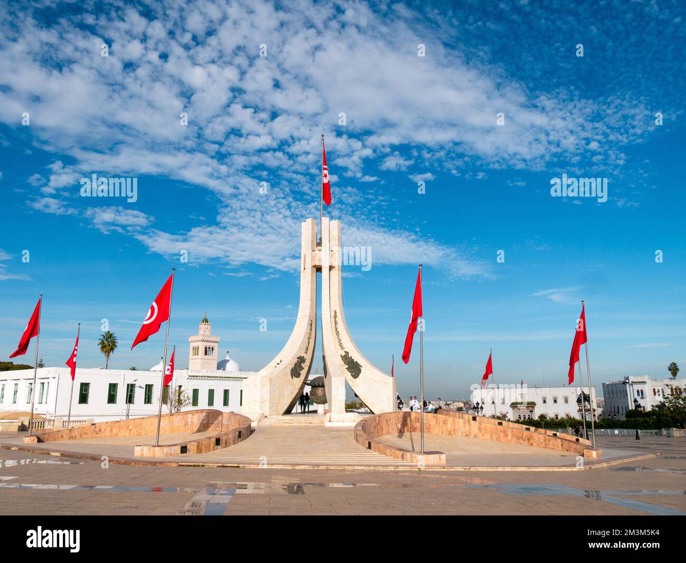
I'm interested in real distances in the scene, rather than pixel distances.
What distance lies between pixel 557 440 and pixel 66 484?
19.3 meters

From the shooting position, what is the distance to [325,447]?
18969 millimetres

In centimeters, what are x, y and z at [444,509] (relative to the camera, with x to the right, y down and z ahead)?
(173, 387, 860)

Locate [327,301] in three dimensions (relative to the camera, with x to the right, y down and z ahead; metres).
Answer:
(-0.92, 1.20, 30.80)

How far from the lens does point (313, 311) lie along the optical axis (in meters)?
31.2

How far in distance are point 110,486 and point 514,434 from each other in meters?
18.6

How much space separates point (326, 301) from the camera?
1212 inches

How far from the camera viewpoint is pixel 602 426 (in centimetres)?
4659

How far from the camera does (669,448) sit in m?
27.4

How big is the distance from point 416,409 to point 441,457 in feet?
60.0

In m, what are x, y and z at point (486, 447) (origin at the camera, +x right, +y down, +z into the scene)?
(6.22, 7.15, 21.88)

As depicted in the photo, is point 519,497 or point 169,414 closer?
point 519,497

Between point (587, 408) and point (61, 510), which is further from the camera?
point (587, 408)

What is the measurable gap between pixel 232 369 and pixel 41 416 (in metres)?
25.8

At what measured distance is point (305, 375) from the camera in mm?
30000

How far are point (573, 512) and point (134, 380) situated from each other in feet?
133

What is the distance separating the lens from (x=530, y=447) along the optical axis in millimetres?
22422

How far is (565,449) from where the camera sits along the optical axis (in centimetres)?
2177

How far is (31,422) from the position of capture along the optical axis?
2838cm
